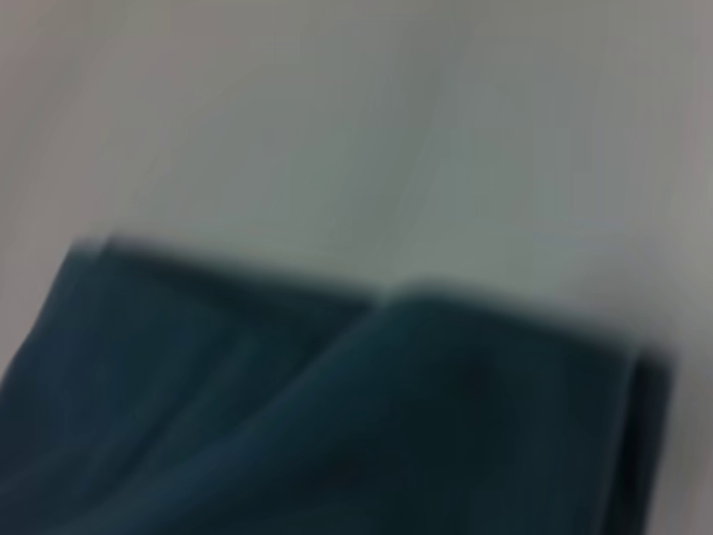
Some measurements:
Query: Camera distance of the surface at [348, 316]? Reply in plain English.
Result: 300 mm or so.
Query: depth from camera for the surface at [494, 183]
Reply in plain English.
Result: Approximately 293 mm.
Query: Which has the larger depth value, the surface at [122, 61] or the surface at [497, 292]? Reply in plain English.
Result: Looks like the surface at [122, 61].
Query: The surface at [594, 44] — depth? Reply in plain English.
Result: 294 mm.
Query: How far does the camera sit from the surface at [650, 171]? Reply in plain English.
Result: 269 mm from the camera.
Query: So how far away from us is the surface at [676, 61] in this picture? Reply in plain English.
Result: 278 mm or so.
